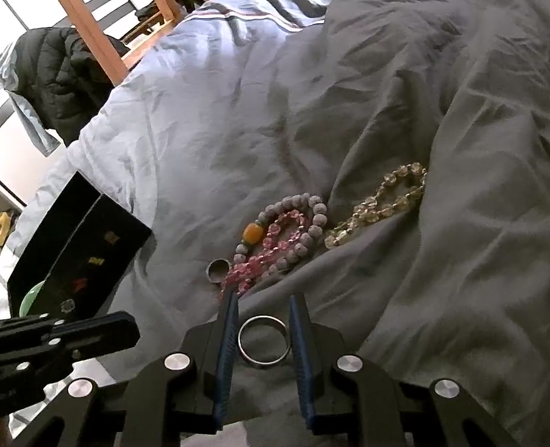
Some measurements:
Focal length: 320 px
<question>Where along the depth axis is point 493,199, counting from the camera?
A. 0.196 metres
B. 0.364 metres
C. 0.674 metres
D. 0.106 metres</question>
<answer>D.</answer>
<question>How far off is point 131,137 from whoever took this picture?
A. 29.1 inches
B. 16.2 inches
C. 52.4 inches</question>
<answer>B.</answer>
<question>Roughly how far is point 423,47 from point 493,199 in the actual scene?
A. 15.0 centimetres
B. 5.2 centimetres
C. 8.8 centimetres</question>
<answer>A.</answer>
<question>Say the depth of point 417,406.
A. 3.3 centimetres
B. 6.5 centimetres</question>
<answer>B.</answer>
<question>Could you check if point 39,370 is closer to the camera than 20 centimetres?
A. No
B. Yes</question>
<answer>B.</answer>
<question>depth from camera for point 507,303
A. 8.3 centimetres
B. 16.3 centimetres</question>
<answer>A.</answer>
